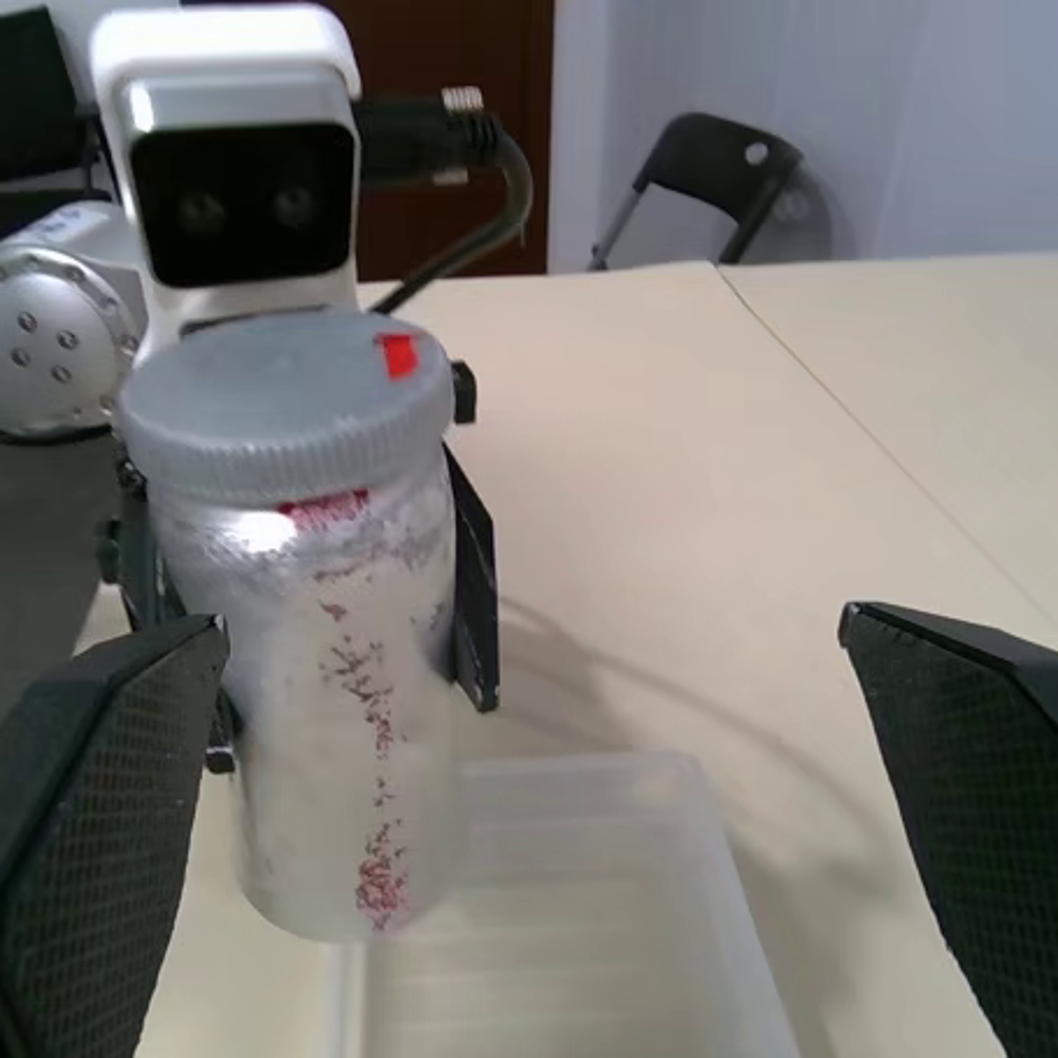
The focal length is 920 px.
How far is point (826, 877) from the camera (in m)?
0.265
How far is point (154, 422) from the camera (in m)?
0.120
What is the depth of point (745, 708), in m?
0.323
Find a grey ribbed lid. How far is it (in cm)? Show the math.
Pixel: (275, 408)
Edge pixels: (123, 439), (450, 376)
Size in the image = √((450 − 123)² + (439 − 376)²) = 333 px
Physical size ≈ 4.5 cm
Depth = focal length × physical size / size in the image = 920 × 4.5 / 333 = 12.4 cm
